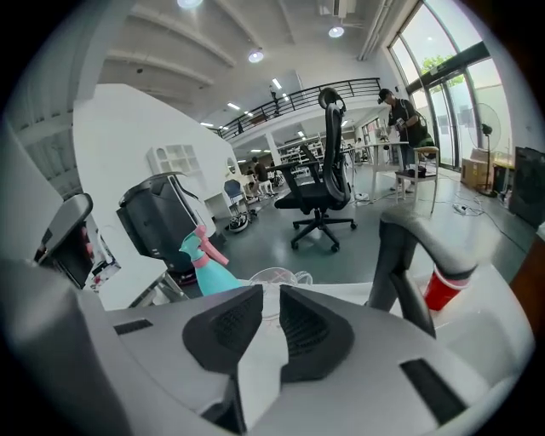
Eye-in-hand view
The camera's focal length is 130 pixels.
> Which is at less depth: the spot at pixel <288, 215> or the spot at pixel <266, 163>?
The spot at pixel <288, 215>.
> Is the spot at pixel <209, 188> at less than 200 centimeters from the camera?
No.
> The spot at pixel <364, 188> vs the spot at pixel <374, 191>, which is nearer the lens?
The spot at pixel <374, 191>.
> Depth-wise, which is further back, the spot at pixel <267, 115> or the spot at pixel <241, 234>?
The spot at pixel <267, 115>.
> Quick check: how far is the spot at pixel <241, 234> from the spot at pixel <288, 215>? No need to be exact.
75 centimeters.
